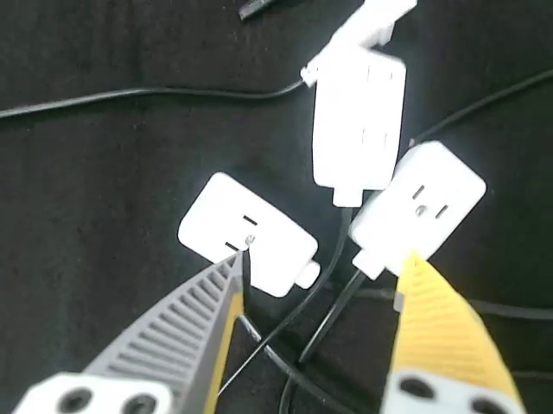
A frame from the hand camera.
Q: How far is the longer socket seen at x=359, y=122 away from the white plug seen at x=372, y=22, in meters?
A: 0.037 m
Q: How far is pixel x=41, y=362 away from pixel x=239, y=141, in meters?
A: 0.124 m
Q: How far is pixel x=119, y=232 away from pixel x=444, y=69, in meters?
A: 0.150 m
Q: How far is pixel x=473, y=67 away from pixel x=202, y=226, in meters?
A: 0.129 m
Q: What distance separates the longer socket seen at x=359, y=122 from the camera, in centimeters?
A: 14.0 cm
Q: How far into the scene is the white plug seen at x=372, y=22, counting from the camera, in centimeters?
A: 14.3 cm
